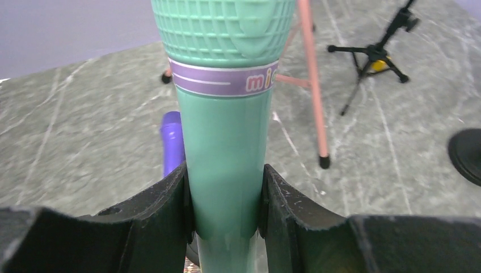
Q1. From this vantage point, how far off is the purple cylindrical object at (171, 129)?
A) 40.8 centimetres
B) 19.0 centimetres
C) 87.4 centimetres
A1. A) 40.8 centimetres

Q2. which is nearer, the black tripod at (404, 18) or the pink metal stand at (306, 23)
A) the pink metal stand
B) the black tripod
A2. A) the pink metal stand

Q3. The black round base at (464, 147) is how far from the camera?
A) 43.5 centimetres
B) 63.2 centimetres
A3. A) 43.5 centimetres

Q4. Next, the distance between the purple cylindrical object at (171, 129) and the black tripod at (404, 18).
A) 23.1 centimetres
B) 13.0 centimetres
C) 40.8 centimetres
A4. C) 40.8 centimetres

